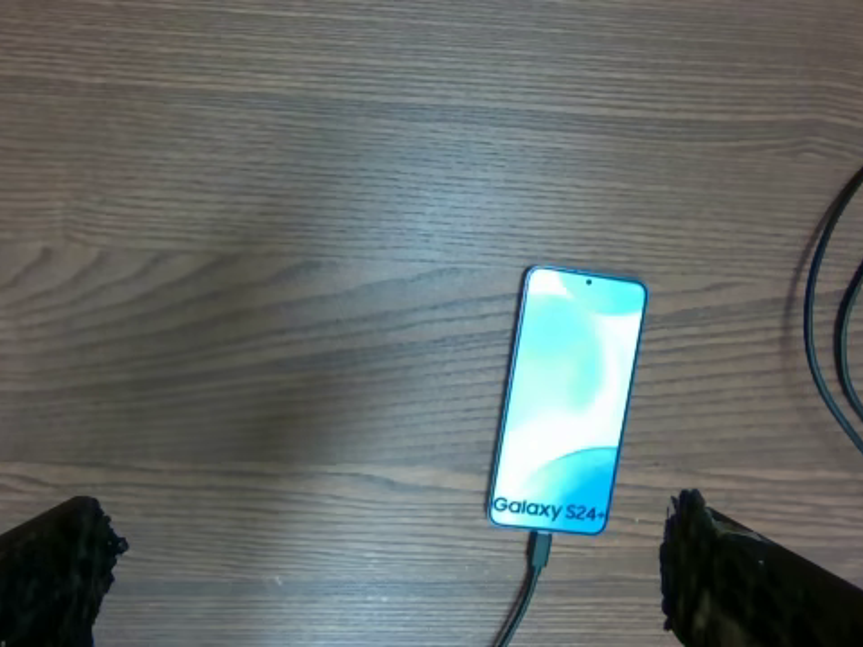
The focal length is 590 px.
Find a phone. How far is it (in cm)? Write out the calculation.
Position in the image: (583, 308)
Edges: (545, 531), (588, 274)
Size in pixels = sqrt((588 - 545)**2 + (531 - 274)**2) = 261 px
Actual size ~ 15.7 cm
Depth = focal length * actual size / size in pixels = 590 * 15.7 / 261 = 35.5 cm
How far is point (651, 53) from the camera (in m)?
0.342
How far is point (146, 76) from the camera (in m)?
0.316
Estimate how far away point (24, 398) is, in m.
0.326
